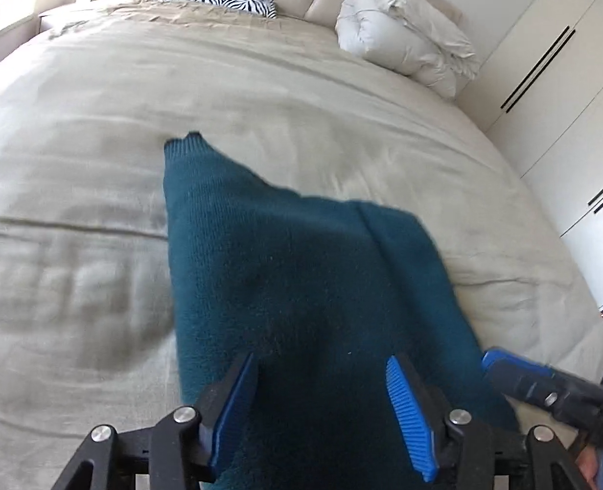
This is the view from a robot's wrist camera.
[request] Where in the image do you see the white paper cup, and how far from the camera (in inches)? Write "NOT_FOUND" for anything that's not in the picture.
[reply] NOT_FOUND
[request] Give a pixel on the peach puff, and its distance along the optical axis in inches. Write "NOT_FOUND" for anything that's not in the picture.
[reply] NOT_FOUND
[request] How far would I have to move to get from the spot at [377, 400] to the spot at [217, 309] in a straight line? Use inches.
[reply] 3.8 inches
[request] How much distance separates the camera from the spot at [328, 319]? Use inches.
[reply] 6.2 inches
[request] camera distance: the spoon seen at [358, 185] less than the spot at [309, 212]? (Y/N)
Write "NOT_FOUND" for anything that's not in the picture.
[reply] NOT_FOUND
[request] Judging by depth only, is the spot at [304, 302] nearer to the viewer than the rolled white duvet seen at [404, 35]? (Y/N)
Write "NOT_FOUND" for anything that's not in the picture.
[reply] Y
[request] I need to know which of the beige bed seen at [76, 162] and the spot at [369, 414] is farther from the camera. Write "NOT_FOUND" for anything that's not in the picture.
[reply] the beige bed seen at [76, 162]
